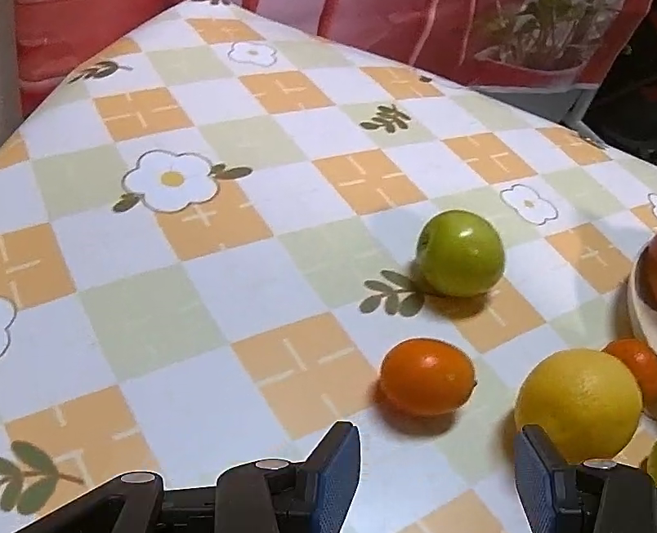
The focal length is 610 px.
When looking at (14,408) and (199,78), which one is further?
(199,78)

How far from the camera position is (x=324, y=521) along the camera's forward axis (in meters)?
0.102

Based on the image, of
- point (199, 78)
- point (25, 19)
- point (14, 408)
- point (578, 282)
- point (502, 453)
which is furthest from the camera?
point (25, 19)

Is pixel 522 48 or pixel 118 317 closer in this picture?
pixel 118 317

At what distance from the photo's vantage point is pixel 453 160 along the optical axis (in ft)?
1.394

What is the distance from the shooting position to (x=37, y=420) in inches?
9.15

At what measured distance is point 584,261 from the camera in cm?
37.8

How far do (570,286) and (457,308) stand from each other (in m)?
0.086

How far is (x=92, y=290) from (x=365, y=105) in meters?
0.256

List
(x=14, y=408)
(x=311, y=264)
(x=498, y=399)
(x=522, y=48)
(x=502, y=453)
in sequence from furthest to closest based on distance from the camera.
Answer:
(x=522, y=48)
(x=311, y=264)
(x=498, y=399)
(x=502, y=453)
(x=14, y=408)

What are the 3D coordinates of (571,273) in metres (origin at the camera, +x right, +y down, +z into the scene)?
(0.153, 0.003, 0.367)

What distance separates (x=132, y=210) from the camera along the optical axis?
32.5 centimetres

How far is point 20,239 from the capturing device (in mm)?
295

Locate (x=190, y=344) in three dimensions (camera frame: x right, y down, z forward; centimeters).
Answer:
(-6.4, 3.5, 27.5)

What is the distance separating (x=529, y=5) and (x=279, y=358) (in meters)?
0.993

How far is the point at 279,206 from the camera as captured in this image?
1.154 ft

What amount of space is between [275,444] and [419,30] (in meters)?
0.868

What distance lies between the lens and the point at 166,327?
0.916 ft

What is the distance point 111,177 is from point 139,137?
0.041 m

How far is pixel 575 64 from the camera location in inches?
47.41

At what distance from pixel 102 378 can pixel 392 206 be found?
0.202 m

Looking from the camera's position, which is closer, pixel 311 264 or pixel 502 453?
pixel 502 453

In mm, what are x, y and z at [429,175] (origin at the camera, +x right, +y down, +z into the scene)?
(67, -62, 407)
